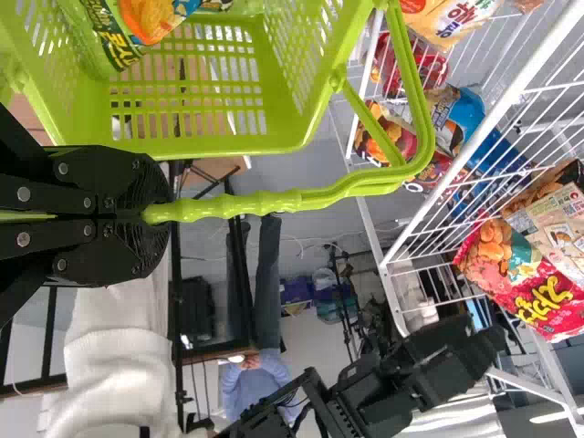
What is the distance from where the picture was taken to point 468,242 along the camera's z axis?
67.2 cm

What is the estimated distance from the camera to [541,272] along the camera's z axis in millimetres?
576

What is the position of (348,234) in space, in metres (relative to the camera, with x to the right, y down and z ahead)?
(0.490, 0.161, 3.105)

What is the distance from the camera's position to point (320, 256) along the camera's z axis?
347.7 cm

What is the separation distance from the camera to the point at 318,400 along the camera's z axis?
0.337 m

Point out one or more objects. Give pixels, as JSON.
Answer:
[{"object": "green-and-orange snack bag", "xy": [144, 20]}, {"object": "lime-green basket handle", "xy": [273, 203]}, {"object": "slotted lime-green basket", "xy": [197, 145]}]

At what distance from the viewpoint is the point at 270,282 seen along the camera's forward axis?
6.917 feet

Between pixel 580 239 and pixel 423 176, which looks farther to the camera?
pixel 423 176

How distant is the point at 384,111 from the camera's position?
0.688 m

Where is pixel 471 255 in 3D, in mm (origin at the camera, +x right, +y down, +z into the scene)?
(334, 75, 662)

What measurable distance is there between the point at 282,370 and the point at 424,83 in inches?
64.56

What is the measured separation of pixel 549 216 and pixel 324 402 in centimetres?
37.3

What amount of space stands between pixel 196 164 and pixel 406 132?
1.050m

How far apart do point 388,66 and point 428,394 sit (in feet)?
1.811

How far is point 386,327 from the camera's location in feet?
9.454

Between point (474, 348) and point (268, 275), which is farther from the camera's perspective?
point (268, 275)

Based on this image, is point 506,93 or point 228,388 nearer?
point 506,93

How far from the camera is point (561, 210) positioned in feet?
1.451
